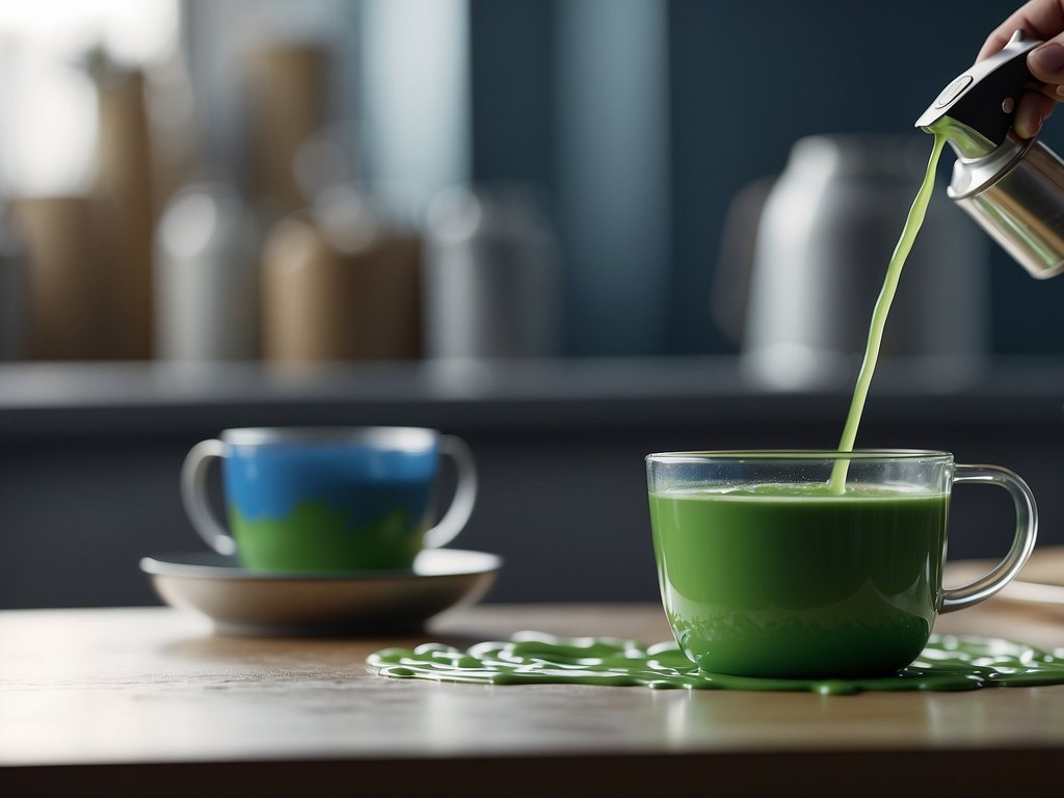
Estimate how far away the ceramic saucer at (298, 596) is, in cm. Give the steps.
Opposite edges: (142, 571), (502, 565)
Real span ≈ 14.0 cm
Span in the image = √((502 - 142)² + (571 - 565)²) = 360 px
Focal length ≈ 3170 px
Depth = focal length · real span / span in the image = 3170 · 14.0 / 360 = 123.3 cm
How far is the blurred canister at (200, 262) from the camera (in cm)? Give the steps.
Opposite edges: (207, 182), (206, 361)
Real span ≈ 13.8 cm
Span in the image = √((207 - 206)² + (361 - 182)²) = 179 px
Depth = focal length · real span / span in the image = 3170 · 13.8 / 179 = 244.4 cm
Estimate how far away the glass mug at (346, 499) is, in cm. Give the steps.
Opposite edges: (181, 495), (476, 495)
Real span ≈ 11.8 cm
Span in the image = 476 - 181 = 295 px
Depth = focal length · real span / span in the image = 3170 · 11.8 / 295 = 126.8 cm
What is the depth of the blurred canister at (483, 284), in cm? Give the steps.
Opposite edges: (491, 190), (491, 358)
Real span ≈ 12.5 cm
Span in the image = 358 - 190 = 168 px
Depth = focal length · real span / span in the image = 3170 · 12.5 / 168 = 235.9 cm
